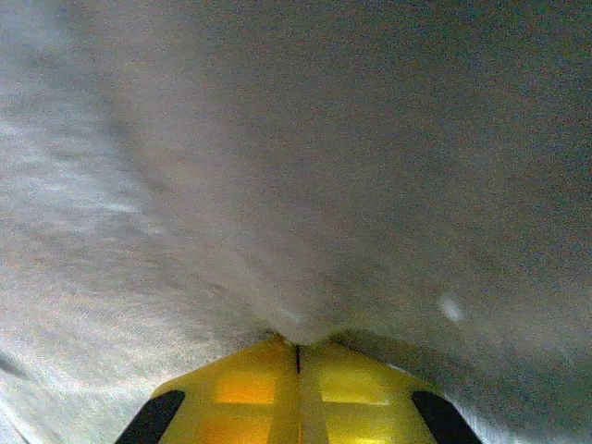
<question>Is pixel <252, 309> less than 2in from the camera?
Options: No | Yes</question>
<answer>No</answer>
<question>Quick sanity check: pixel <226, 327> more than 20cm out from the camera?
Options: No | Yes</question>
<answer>No</answer>
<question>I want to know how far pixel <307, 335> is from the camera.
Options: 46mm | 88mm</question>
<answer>88mm</answer>
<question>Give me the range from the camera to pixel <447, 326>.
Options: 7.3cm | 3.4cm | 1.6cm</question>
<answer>7.3cm</answer>
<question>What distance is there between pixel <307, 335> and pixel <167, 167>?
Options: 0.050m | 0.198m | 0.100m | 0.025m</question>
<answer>0.050m</answer>
